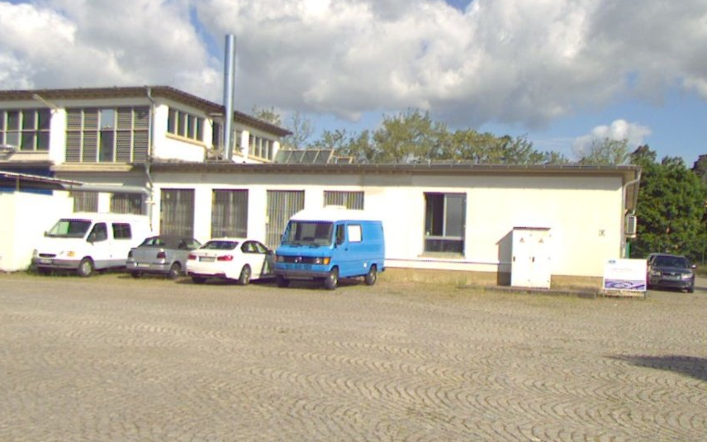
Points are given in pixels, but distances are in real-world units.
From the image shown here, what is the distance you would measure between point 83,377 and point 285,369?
2176 millimetres

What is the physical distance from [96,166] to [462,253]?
633 inches

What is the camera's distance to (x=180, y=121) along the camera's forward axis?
36.0 m

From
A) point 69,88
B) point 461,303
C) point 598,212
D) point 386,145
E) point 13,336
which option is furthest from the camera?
point 386,145

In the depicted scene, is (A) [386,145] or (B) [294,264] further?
(A) [386,145]

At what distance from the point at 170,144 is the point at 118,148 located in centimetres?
225

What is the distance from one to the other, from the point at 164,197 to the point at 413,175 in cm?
1079

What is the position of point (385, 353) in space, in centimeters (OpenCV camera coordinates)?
(42, 169, 1086)

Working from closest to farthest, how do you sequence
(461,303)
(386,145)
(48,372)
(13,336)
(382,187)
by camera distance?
(48,372)
(13,336)
(461,303)
(382,187)
(386,145)

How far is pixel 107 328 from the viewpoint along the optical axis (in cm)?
1220

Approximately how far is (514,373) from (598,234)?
19261 mm

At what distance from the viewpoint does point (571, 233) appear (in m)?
28.4

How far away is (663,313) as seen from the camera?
20.7m

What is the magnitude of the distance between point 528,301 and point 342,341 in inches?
474

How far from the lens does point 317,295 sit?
21003 mm

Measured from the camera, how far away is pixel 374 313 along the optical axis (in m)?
16.4

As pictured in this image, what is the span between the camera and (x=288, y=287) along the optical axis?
24394mm

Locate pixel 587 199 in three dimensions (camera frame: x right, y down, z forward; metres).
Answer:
(8.01, -0.71, 28.27)

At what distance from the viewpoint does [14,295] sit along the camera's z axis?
57.6ft

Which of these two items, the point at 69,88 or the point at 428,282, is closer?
the point at 428,282

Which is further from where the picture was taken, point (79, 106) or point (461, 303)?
point (79, 106)

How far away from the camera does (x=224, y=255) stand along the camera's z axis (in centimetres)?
2454

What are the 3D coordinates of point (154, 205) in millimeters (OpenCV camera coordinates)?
(-8185, -620, 33633)
